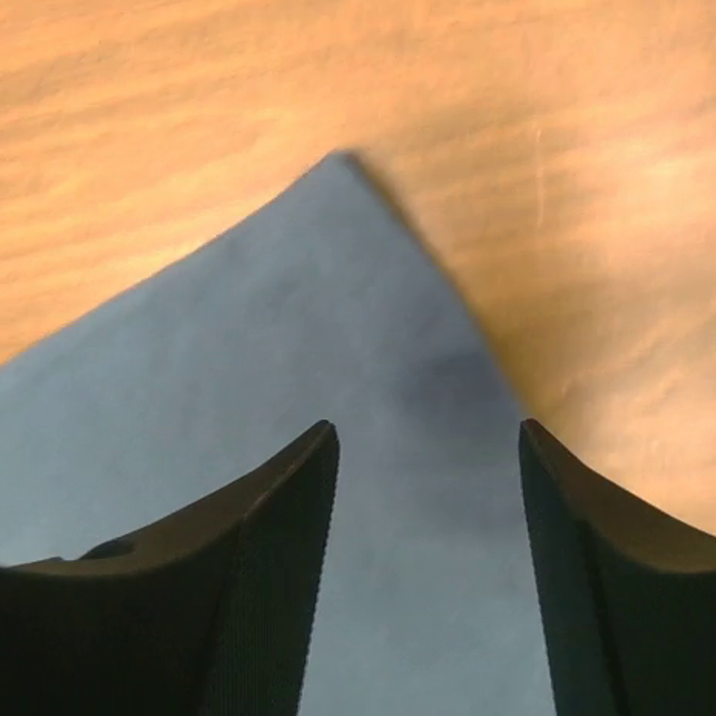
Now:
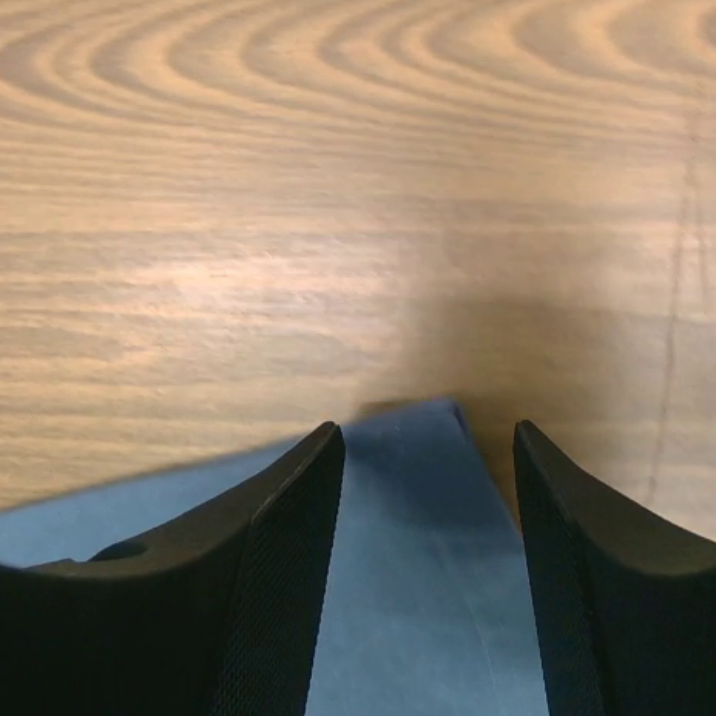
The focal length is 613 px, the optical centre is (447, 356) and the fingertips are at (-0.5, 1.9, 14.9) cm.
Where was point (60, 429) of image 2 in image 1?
[17, 272]
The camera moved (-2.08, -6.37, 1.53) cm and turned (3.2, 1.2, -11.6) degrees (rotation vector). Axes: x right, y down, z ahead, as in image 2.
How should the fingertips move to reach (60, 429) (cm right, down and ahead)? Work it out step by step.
Match in image 1: (17, 272)
Lens distortion: small
Corrected for the turn = (17, 272) rotated by (-3.2, -1.2, 11.6) degrees = (25, 219)
Shift in y = 219 - 429 = -210 px
Pixels from centre = 219 - 356 = -137 px
Depth = (focal length * move down - pixels from centre * move ahead) / shift = (613 * (-6.37) - (-137) * 1.53) / (-210) = (-3904.81 - (-209.61)) / (-210) = -3695.2 / (-210) = 17.6 cm
Right of the camera ≈ -11.3 cm
Down from the camera ≈ 2.1 cm
From the fingertips = (right, down, depth) - fingertips = (-11.3, 2.1, 17.6) - (-0.5, 1.9, 14.9) = (-10.8, 0.2, 2.7) cm
Between the fingers? no
